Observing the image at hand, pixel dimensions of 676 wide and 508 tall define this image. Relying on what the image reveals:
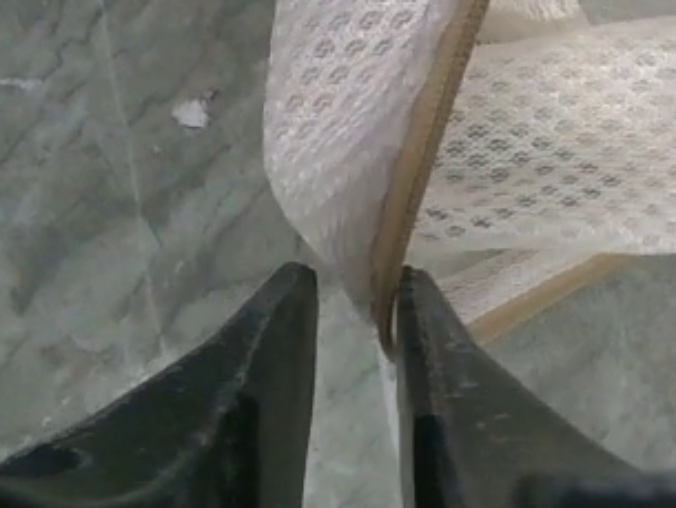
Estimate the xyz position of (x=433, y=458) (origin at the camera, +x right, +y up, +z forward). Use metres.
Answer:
(0.008, -0.017, 0.080)

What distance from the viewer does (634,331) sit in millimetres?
210

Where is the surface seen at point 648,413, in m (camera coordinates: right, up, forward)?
(0.070, -0.036, 0.216)

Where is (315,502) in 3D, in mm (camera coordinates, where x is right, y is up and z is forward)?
(-4, -50, 200)

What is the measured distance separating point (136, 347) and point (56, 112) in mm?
46

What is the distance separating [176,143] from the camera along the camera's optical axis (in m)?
0.17

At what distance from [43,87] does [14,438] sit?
64mm

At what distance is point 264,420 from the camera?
9.1cm

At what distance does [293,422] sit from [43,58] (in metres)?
0.09

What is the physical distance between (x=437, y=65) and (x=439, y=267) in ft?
0.14

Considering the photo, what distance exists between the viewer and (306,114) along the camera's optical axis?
0.469ft

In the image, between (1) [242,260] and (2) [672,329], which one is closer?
(1) [242,260]

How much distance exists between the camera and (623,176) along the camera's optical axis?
155 millimetres

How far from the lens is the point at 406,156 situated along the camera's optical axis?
0.14 m

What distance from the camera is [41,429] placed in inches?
7.18

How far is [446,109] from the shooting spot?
14.3cm

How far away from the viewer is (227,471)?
0.08 meters

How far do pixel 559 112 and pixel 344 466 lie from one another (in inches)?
3.45

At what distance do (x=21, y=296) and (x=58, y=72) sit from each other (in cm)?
4.0
